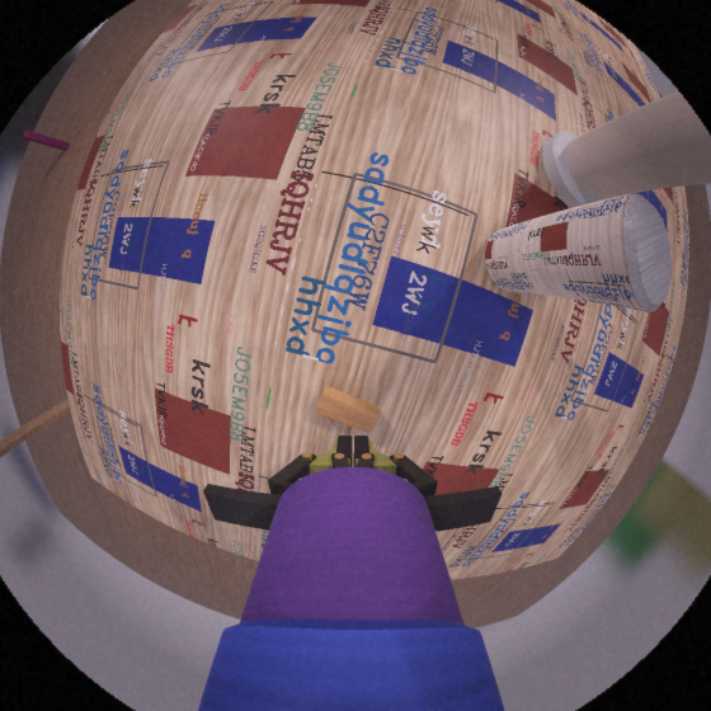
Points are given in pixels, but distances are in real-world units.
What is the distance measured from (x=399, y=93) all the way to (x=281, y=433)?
31.9 centimetres

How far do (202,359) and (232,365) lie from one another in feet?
0.10

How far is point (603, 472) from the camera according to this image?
25.4 centimetres

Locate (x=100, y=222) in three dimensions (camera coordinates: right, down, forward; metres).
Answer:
(-0.276, -0.144, 0.157)

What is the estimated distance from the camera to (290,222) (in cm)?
17.1

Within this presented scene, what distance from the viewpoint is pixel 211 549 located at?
59.41 inches

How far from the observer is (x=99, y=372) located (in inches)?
7.91

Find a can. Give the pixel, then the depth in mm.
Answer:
[587, 254], 76 mm

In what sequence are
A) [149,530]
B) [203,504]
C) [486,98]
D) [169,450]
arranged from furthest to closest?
[149,530] > [203,504] > [169,450] > [486,98]

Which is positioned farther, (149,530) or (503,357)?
(149,530)

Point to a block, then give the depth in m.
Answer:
(347, 409), 0.194 m

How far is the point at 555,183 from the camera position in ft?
0.50

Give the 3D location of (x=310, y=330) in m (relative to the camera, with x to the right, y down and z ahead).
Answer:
(-0.034, -0.019, 0.193)

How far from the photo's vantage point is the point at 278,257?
178 mm

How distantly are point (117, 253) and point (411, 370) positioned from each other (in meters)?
0.31

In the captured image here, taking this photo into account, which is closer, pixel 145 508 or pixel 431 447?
pixel 431 447

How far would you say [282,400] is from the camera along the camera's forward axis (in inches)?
8.18

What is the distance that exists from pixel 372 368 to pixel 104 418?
1.131ft

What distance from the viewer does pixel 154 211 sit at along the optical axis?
16.1 cm
